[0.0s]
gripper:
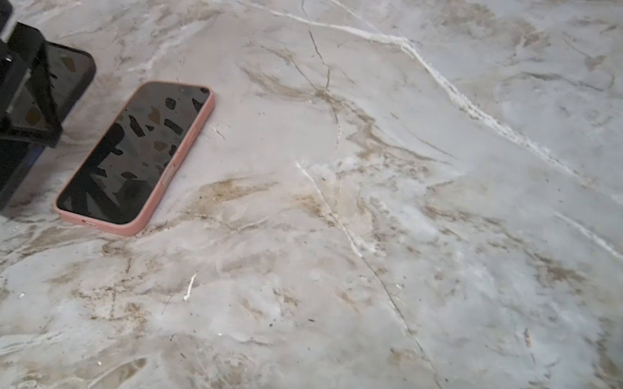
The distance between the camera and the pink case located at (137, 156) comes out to 0.28 metres.
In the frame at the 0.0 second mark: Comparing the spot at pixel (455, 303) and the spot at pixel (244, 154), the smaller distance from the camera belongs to the spot at pixel (455, 303).
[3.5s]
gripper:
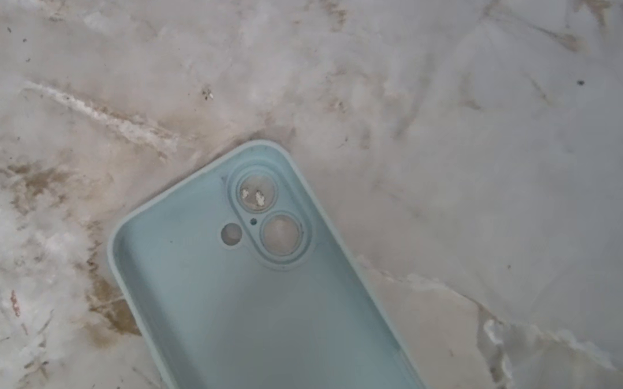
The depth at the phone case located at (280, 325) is 0.14 metres.
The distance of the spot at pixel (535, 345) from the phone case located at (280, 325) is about 0.09 metres.
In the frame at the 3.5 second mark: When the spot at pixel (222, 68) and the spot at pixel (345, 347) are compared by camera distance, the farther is the spot at pixel (222, 68).
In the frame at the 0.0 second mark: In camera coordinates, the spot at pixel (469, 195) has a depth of 0.28 metres.
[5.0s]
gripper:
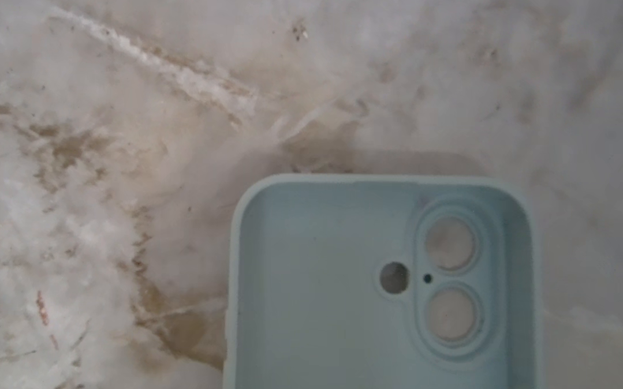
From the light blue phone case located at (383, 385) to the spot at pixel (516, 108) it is 0.08 metres.
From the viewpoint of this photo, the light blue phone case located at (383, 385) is 0.11 metres away.
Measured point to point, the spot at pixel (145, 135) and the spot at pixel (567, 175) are 0.12 metres apart.
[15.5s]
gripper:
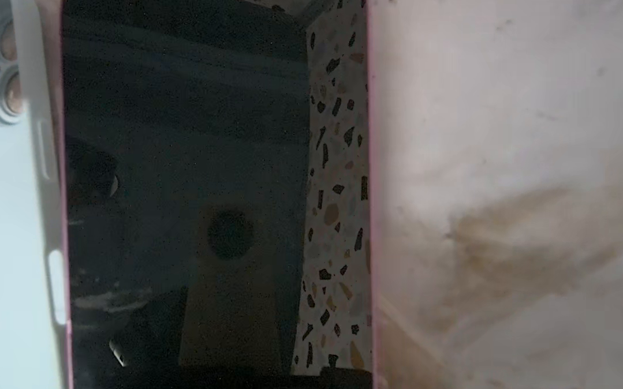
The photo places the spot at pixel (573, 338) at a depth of 0.10 metres.
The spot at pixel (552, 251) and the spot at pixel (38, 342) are 0.15 metres apart.
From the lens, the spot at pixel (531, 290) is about 0.10 metres away.
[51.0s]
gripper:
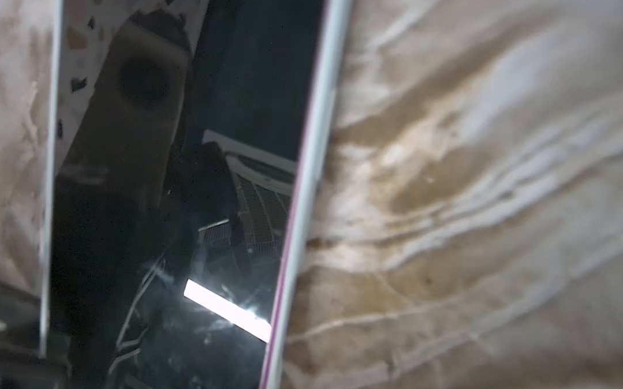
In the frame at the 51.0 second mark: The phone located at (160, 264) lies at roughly 0.10 metres from the camera.
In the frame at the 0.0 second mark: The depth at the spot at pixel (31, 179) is 0.27 metres.
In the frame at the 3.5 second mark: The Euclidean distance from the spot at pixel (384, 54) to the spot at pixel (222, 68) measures 0.07 metres.
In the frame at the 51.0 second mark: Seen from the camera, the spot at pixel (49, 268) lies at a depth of 0.10 metres.
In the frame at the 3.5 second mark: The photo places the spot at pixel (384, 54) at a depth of 0.18 metres.
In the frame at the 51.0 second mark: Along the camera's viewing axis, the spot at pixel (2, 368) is 0.08 metres out.
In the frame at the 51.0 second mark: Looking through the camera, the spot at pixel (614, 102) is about 0.09 metres away.
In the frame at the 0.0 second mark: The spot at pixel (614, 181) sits 0.29 metres from the camera.
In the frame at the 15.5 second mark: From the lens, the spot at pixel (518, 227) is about 0.10 metres away.
